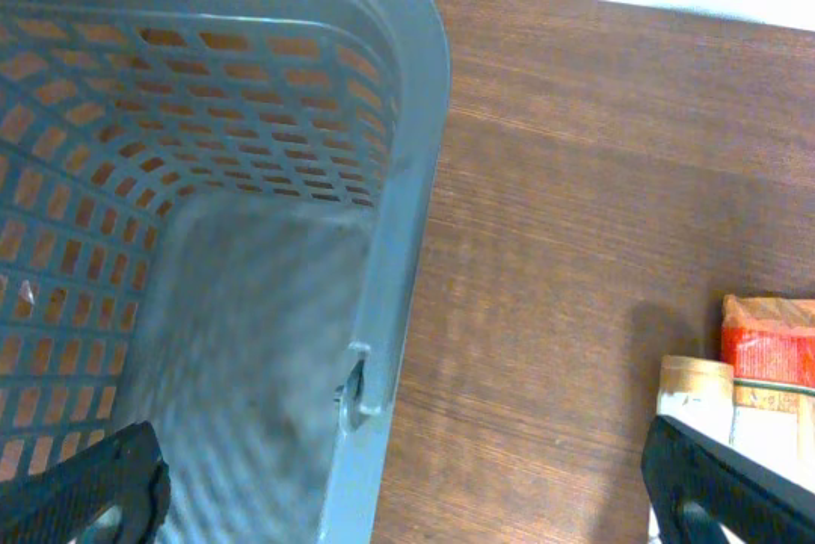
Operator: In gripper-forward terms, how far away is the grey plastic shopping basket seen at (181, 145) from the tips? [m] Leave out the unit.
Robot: 0.291
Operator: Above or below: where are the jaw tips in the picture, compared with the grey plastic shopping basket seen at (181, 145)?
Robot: below
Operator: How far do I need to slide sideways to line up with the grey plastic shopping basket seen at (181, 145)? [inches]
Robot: left 6.5
